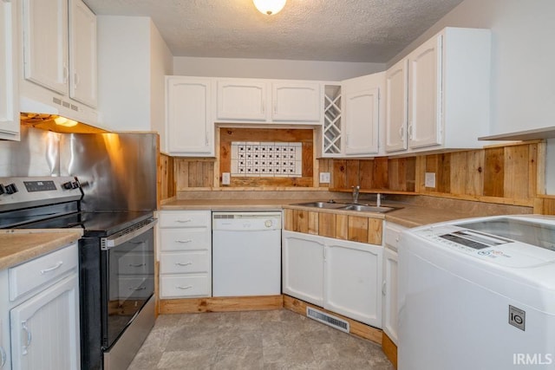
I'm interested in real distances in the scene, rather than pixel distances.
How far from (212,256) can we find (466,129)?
6.80 ft

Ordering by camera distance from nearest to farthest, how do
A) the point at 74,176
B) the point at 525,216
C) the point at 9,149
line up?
1. the point at 525,216
2. the point at 9,149
3. the point at 74,176

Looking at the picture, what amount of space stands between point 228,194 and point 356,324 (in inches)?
65.9

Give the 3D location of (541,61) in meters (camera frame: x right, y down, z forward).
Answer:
(1.36, -0.64, 1.46)

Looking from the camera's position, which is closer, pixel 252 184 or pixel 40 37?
pixel 40 37

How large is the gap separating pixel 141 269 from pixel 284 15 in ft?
6.97

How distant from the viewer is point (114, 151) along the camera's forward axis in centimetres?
222

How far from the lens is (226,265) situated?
2408 mm

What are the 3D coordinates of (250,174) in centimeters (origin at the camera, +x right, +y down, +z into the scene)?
(-29, -11, 302)

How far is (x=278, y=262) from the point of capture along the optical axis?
96.7 inches

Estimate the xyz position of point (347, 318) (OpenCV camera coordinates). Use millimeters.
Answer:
(520, 995, 2109)

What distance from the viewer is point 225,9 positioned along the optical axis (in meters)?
2.06

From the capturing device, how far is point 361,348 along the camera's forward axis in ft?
6.28

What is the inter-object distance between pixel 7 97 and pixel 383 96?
2.48 meters

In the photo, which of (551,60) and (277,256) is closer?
(551,60)

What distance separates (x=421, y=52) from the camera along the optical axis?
76.0 inches

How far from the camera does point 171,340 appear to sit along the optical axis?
78.9 inches

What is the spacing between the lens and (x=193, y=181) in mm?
2938

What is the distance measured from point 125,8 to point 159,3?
0.28 meters

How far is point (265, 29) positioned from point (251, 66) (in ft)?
2.15

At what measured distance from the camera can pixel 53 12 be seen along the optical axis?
5.34 feet

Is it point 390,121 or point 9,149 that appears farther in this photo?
point 390,121

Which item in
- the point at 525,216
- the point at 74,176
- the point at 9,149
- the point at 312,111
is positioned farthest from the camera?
the point at 312,111
